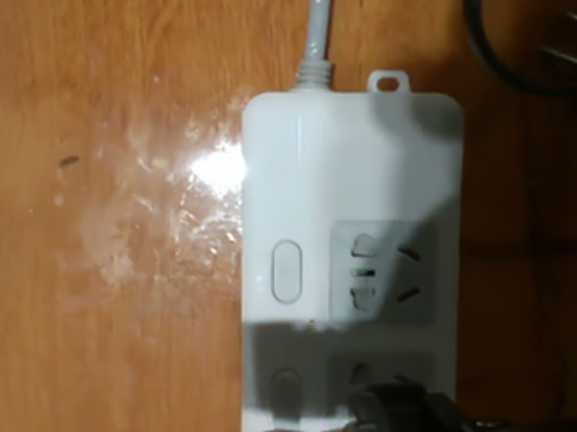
[INFO] the point at <490, 157> observed depth: 26.9 cm.
[INFO] estimated 3D distance, the point at <347, 273> to the point at <133, 224>: 8.3 cm.
[INFO] measured distance the point at <258, 416> to the point at <333, 10>: 14.1 cm.
[INFO] the point at <475, 88> distance from lens: 26.8 cm.
[INFO] distance camera to the point at <182, 343>: 27.7 cm.
